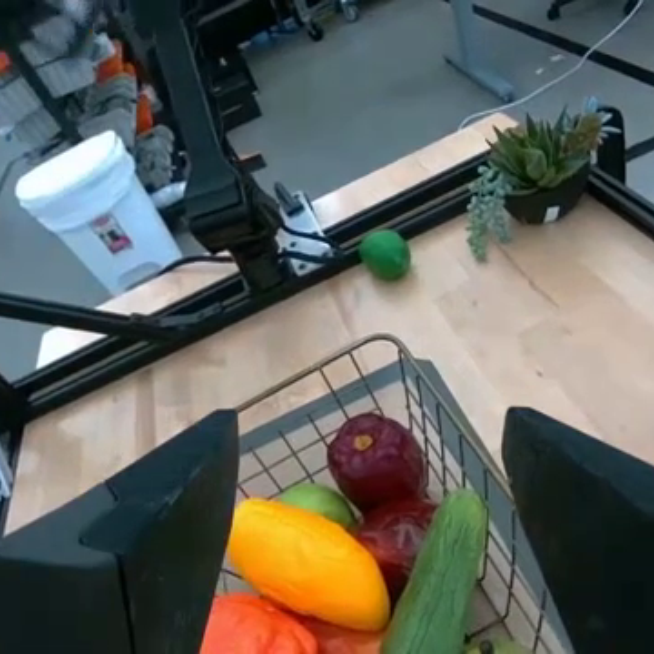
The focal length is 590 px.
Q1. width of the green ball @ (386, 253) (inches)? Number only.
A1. 2.3

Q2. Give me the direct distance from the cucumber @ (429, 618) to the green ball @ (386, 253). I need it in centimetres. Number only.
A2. 40.9

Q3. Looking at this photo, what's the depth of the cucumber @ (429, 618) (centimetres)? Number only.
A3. 30.7

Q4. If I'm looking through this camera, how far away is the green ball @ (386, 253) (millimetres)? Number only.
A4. 641

